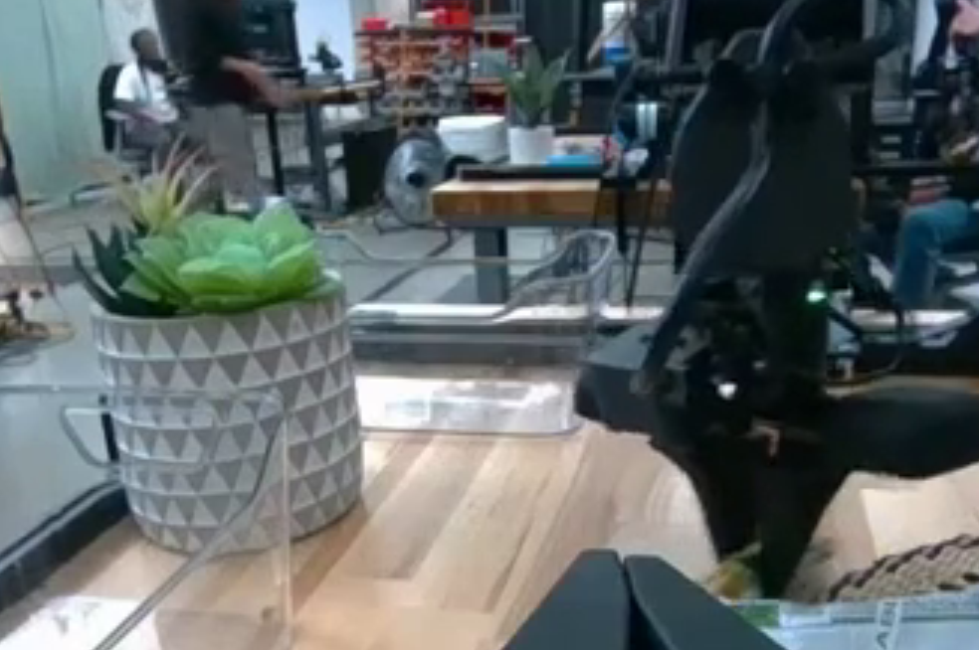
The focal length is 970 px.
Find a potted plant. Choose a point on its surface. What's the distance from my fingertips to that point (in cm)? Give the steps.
Where the fingertips would meet: pixel (636, 607), depth ~ 11.0 cm
Potted plant: pixel (219, 296), depth ~ 46.4 cm
Ahead = object depth - fingertip depth = 46.4 - 11.0 = 35.4 cm
Right of the fingertips ~ -16.7 cm
Down from the fingertips ~ -8.7 cm
Total distance = sqrt(ahead**2 + right**2 + down**2) = sqrt(35.4**2 + (-16.7)**2 + (-8.7)**2) = 40.1 cm
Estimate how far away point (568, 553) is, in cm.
49.5
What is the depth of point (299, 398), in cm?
49.6
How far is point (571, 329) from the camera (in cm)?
81.7
